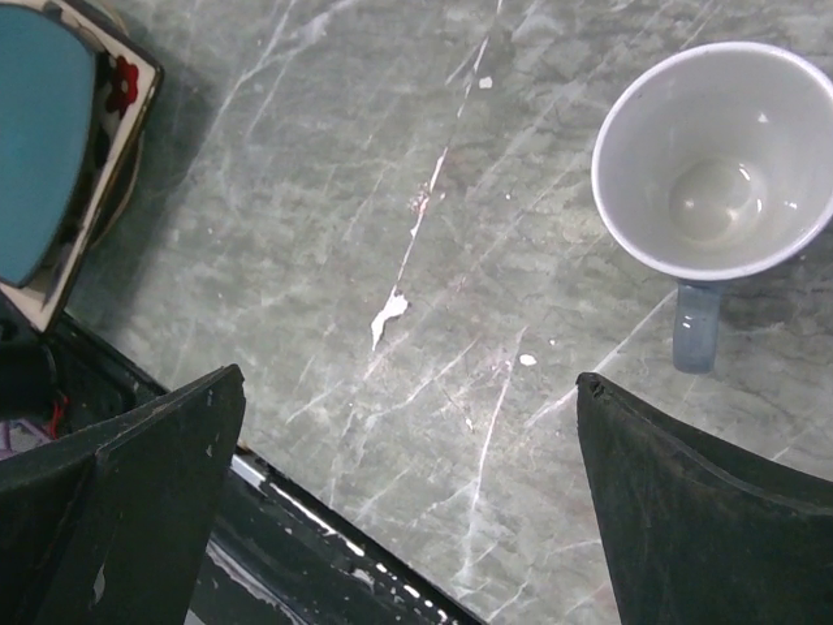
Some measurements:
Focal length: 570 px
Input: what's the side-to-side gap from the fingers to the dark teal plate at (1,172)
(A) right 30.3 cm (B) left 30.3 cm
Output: B
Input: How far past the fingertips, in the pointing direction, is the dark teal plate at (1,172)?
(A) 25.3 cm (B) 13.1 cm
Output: A
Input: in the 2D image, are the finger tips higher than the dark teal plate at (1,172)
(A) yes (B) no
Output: B
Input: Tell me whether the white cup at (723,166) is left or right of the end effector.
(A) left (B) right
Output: B
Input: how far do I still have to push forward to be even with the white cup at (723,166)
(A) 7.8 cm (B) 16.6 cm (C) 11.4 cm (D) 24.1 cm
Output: C
